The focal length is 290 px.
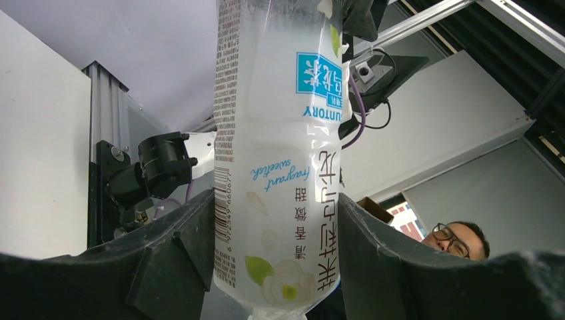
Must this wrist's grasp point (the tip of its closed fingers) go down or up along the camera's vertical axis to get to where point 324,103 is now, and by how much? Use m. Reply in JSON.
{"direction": "up", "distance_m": 0.042}

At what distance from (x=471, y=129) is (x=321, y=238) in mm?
2690

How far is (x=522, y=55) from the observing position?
2.060 m

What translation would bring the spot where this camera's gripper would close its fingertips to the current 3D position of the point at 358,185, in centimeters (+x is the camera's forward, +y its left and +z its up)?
(231.3, -62.0, -16.7)

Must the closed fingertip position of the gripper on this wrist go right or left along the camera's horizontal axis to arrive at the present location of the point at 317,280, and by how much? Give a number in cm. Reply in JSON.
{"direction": "right", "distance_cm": 1.8}

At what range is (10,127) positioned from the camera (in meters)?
0.363

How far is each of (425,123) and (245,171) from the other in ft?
8.808

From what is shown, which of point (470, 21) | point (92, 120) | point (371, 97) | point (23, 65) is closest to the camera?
point (23, 65)

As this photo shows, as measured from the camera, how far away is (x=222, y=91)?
0.403 ft

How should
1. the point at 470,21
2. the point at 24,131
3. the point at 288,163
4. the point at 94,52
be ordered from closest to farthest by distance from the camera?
the point at 288,163
the point at 24,131
the point at 94,52
the point at 470,21

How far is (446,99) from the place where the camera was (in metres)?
2.500

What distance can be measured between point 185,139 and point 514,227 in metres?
2.545

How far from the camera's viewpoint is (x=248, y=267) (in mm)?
118

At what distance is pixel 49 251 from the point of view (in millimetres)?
337

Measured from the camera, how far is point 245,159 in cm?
11.7

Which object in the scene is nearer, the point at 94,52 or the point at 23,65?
the point at 23,65

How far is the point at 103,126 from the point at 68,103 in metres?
0.071

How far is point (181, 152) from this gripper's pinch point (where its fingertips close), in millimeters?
328

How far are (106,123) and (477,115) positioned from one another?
8.695 feet

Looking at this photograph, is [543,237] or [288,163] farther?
[543,237]

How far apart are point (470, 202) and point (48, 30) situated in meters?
2.649

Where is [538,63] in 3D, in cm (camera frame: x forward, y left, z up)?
(198.6, -174.6, 69.6)

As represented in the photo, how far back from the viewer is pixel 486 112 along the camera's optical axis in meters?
2.338

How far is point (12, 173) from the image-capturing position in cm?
33.8

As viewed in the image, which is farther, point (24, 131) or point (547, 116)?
point (547, 116)

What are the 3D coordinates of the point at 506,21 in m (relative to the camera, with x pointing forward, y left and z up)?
(0.723, -0.557, 0.360)

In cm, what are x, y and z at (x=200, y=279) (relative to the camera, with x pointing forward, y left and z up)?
(10.7, 3.2, -4.3)
